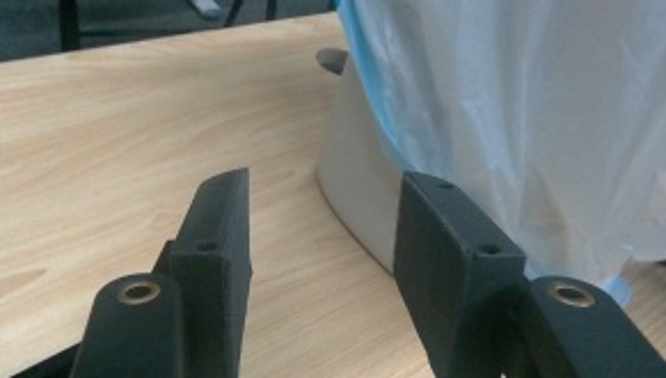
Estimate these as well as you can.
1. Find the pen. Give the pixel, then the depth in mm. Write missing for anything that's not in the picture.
missing
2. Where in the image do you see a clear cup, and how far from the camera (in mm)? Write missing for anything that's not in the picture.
missing
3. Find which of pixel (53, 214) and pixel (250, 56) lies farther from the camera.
Pixel (250, 56)
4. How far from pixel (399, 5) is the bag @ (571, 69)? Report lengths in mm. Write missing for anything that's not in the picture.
75mm
